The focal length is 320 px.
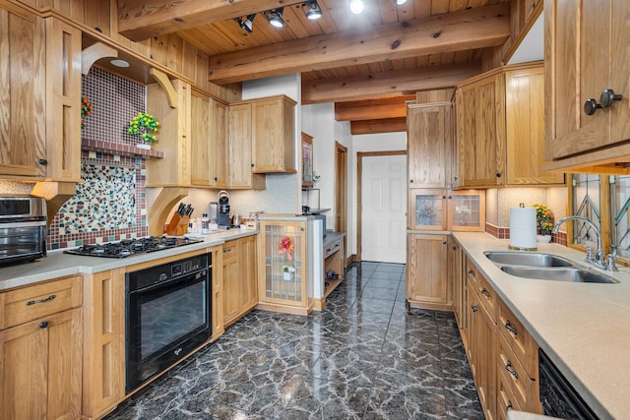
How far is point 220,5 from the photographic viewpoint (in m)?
2.17

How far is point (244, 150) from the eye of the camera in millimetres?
3680

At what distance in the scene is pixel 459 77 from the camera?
3.75m

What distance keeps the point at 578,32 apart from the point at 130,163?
3036mm

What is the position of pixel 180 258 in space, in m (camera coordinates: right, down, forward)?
(-1.02, 0.37, 2.39)

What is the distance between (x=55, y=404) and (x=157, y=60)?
2637 millimetres

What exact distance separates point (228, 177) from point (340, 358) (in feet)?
7.61

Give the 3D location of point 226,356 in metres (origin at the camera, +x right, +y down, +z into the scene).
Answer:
(-0.72, 1.20, 2.57)

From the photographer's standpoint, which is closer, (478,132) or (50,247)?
(50,247)

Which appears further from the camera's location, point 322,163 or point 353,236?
point 353,236

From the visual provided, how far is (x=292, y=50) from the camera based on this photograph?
3.23m

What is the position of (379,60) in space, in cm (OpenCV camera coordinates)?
(62, -144, 303)

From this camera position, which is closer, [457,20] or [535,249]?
[535,249]

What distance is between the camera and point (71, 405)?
1739 millimetres

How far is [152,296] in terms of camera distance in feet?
7.02

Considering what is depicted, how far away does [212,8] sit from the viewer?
220cm

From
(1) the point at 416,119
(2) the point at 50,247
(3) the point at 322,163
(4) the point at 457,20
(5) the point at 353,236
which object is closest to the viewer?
(2) the point at 50,247

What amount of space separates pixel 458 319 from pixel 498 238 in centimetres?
86

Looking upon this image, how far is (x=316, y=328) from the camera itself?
315cm

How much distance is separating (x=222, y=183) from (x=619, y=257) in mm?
3376

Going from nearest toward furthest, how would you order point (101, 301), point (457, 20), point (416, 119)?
point (101, 301), point (457, 20), point (416, 119)

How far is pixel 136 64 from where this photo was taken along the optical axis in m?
2.60

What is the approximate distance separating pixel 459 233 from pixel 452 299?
738 mm
